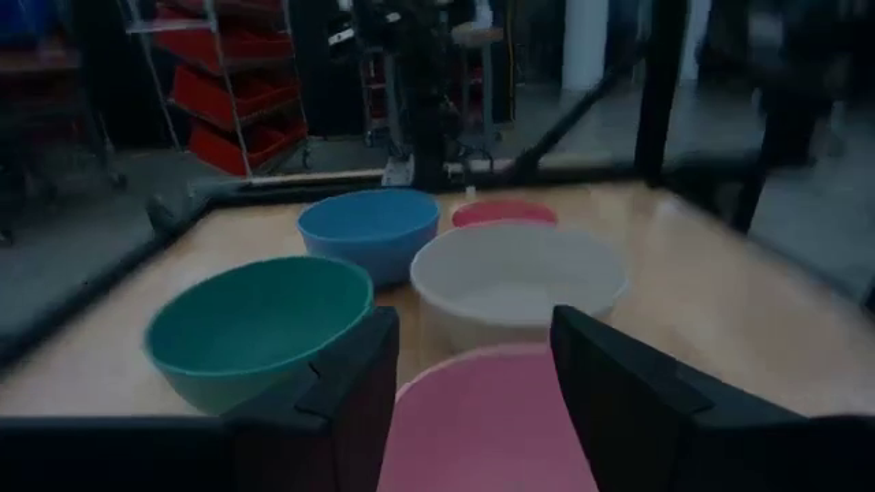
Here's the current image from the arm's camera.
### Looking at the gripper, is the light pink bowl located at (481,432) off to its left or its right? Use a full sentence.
Measured against the claw, the light pink bowl located at (481,432) lies right.

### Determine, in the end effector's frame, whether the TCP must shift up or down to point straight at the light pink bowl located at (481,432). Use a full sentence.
To aim directly at the light pink bowl located at (481,432), the end effector must shift, in its own frame, down.

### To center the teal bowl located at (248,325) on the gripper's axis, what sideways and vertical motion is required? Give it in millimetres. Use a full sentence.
The sideways and vertical offset from the gripper's axis to the teal bowl located at (248,325) is 169 millimetres to the left and 126 millimetres down.

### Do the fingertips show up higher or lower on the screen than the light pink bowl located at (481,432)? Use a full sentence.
The fingertips are higher in the picture.

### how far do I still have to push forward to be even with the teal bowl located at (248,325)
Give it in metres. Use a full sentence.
The axial distance from the jaws to the teal bowl located at (248,325) is 0.222 metres.

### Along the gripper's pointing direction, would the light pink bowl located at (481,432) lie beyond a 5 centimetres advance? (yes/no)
yes

